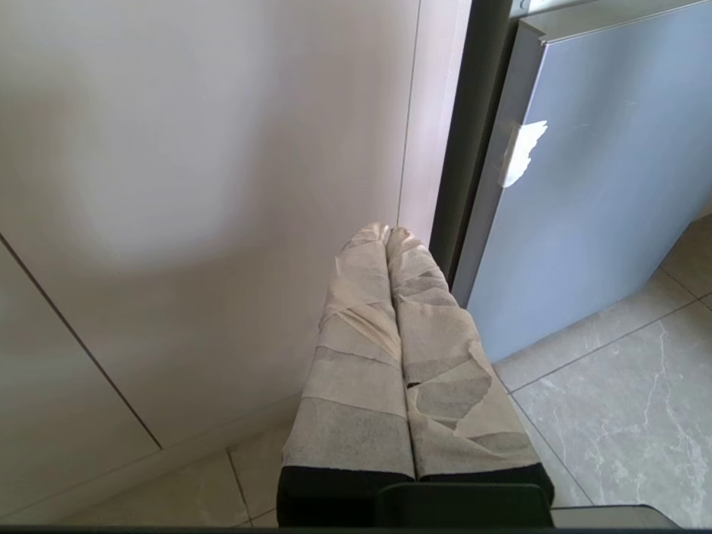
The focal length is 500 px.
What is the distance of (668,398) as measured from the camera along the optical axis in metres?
1.13

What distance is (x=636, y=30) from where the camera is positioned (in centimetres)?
58.1

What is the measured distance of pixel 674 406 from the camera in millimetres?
1114

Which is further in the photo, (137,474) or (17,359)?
(137,474)

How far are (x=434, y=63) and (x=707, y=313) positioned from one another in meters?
1.09

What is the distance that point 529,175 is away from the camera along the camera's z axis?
26.81 inches

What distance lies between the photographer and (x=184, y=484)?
0.96 meters

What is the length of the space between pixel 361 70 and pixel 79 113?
0.916 ft

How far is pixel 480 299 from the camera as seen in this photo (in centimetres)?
87.4

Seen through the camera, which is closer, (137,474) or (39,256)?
(39,256)

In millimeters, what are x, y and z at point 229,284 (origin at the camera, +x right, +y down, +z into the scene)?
(-178, 24, 691)

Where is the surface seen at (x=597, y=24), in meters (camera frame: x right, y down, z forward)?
(0.259, -0.262, 0.557)

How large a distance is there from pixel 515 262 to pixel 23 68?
701mm

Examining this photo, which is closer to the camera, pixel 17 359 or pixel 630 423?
pixel 17 359

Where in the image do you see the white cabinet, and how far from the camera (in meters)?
(120, 180), 0.503 meters

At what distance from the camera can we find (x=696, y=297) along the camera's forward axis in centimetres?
130.1

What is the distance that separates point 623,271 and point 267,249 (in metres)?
0.82

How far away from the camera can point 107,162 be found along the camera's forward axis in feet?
1.58
